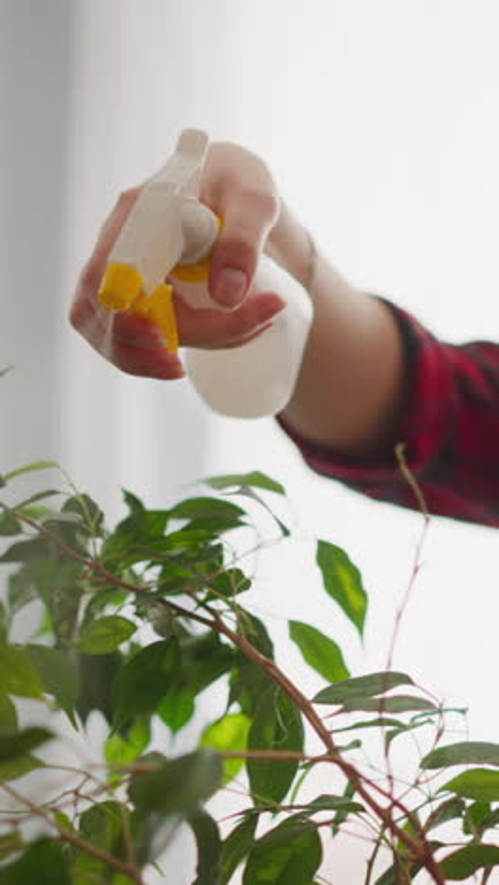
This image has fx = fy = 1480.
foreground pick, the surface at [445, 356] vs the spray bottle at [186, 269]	The spray bottle at [186, 269].
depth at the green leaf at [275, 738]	31.2 in.
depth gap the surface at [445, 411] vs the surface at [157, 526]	10.3 in.
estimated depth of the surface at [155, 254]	31.0 in.
